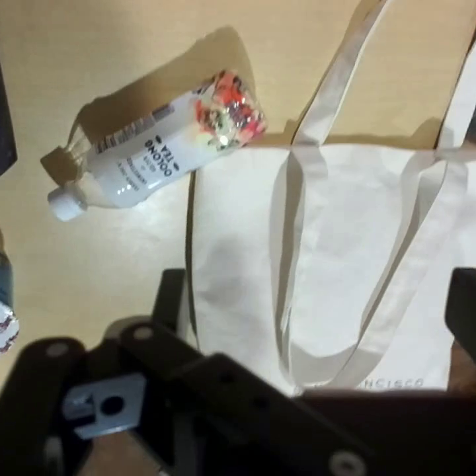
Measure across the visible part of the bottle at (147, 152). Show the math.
Real size ≈ 20.5 cm
Endpoints: (48, 200), (255, 101)
Apparent size = sqrt((255 - 48)^2 + (200 - 101)^2) = 229 px
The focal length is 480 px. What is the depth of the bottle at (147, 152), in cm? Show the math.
Distance from the camera = focal length * real size / apparent size = 480 * 20.5 / 229 = 43.0 cm
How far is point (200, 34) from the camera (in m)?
0.43
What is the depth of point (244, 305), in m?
0.57
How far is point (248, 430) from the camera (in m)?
0.08
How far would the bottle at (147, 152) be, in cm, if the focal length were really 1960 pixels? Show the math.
Distance from the camera = focal length * real size / apparent size = 1960 * 20.5 / 229 = 175.5 cm
